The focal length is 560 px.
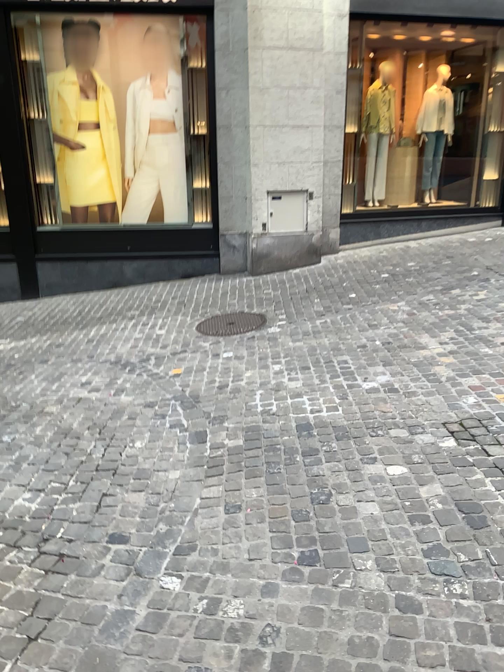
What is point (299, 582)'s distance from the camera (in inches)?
81.3

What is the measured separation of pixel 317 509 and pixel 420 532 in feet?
1.46

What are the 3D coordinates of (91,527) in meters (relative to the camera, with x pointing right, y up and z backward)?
(-0.70, -0.87, -2.45)

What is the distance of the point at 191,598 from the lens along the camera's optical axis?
6.64 feet

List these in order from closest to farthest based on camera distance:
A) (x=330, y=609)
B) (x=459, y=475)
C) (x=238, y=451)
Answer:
(x=330, y=609)
(x=459, y=475)
(x=238, y=451)

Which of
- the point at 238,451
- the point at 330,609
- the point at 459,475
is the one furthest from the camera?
the point at 238,451

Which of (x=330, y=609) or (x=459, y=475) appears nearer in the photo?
(x=330, y=609)

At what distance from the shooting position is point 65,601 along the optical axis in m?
2.03

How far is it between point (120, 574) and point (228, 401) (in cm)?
169

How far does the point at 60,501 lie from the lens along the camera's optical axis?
265cm

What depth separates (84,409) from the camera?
372 centimetres

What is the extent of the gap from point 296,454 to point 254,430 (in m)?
0.40

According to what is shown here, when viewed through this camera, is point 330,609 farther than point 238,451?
No

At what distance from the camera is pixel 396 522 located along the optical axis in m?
2.34

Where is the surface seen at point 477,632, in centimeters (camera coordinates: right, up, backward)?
(73, -98, -180)

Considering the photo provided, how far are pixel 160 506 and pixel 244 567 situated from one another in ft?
1.95

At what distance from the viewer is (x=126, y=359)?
4.74 meters

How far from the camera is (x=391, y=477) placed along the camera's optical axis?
2.66 m

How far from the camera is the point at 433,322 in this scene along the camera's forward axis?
4855mm

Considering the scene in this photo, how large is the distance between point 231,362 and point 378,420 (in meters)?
1.55

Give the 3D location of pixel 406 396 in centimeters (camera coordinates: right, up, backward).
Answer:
(98, -43, -351)

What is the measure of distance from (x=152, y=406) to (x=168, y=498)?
45.4 inches
